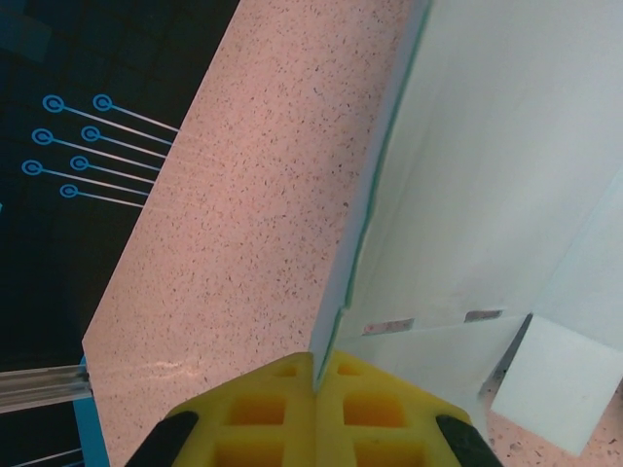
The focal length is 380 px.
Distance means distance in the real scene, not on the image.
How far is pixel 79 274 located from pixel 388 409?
533 mm

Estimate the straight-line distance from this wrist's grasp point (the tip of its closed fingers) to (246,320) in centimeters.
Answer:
23.6

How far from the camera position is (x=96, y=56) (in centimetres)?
36.2

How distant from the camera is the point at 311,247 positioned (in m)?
0.283

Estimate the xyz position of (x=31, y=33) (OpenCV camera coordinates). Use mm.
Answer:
(-244, -174, 328)

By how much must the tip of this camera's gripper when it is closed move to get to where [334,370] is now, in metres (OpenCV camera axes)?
(0.004, -0.006, -0.014)

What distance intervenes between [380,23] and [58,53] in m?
0.293

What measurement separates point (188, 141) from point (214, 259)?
15.2 centimetres

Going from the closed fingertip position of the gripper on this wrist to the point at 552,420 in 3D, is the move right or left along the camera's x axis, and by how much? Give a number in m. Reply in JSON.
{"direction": "right", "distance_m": 0.116}

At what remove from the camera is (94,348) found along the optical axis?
525 mm

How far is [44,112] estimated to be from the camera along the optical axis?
1.204ft

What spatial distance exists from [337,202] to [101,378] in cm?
42.9

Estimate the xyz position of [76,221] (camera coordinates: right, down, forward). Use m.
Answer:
(-0.282, -0.014, 0.450)

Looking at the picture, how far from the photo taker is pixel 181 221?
414 millimetres

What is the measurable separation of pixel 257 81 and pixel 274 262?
176 millimetres

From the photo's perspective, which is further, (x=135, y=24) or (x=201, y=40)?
(x=201, y=40)

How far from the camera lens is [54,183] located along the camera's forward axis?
0.411 meters

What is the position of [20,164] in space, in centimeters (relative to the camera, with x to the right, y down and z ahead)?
(-29.7, -7.0, 38.3)

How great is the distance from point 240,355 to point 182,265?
132mm

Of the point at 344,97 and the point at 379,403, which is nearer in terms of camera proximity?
the point at 379,403

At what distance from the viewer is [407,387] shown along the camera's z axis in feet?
0.235

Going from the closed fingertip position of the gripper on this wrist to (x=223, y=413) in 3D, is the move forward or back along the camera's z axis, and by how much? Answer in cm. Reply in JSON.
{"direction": "back", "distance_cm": 3.0}

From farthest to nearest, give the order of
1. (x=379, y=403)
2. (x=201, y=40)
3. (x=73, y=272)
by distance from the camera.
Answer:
1. (x=73, y=272)
2. (x=201, y=40)
3. (x=379, y=403)

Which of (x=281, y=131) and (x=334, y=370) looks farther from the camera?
(x=281, y=131)

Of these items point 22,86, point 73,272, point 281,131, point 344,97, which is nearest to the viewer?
point 344,97

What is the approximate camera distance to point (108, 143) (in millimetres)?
416

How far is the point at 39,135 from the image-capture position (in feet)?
1.236
